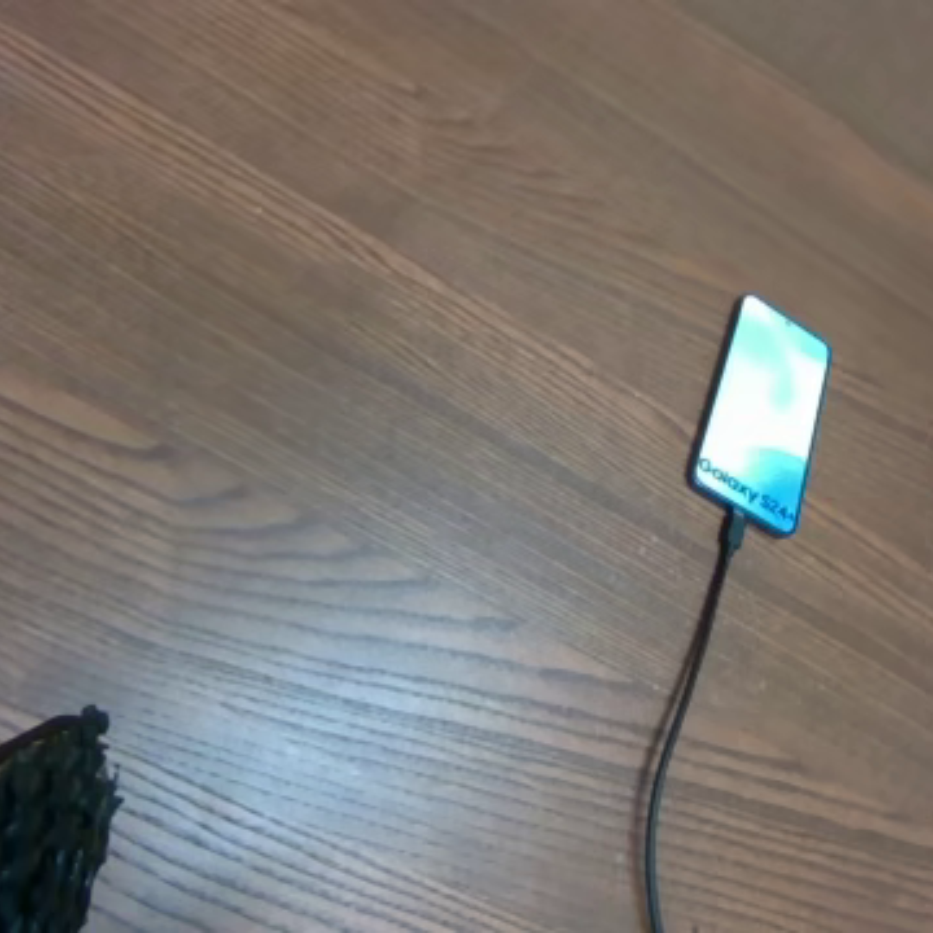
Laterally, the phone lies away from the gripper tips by 14.1 cm right.
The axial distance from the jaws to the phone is 38.2 cm.
